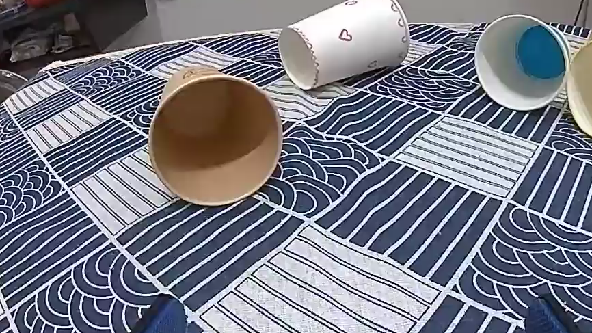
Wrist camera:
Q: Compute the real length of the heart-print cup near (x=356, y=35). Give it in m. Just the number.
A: 0.107
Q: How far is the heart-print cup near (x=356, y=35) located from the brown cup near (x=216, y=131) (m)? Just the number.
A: 0.134
